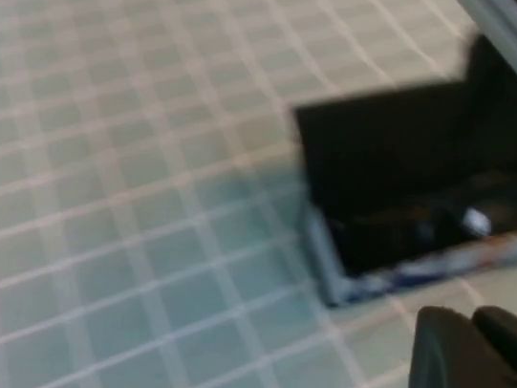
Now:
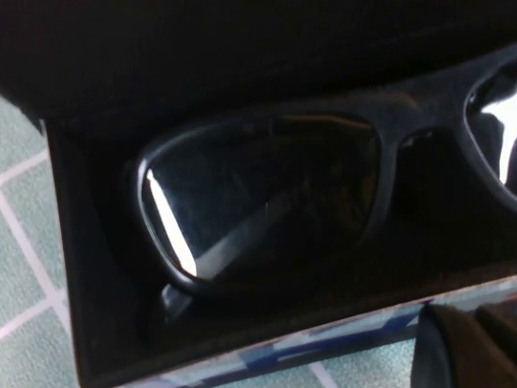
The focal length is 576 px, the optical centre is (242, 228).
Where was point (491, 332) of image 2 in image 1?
on the gripper
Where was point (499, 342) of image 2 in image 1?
on the gripper
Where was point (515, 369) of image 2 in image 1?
on the gripper
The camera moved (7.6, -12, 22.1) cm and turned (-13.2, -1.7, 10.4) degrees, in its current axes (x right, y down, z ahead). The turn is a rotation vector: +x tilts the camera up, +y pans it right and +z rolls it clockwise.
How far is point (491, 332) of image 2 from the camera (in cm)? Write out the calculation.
Same point in image 1: it moves with the camera, so can't triangulate
Depth ≈ 9.9 cm
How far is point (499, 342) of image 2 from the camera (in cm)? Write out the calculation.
Same point in image 1: it moves with the camera, so can't triangulate
Depth ≈ 9.4 cm
